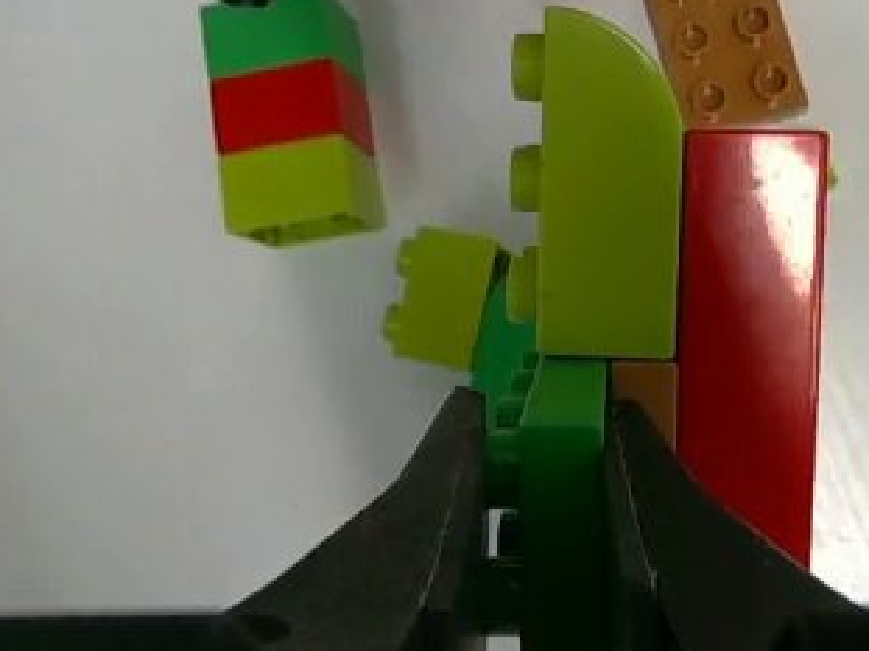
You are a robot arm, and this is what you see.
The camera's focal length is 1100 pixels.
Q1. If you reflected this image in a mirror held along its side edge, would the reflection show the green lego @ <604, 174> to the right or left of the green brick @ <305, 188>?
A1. left

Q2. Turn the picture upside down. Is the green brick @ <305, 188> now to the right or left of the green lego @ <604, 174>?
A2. right

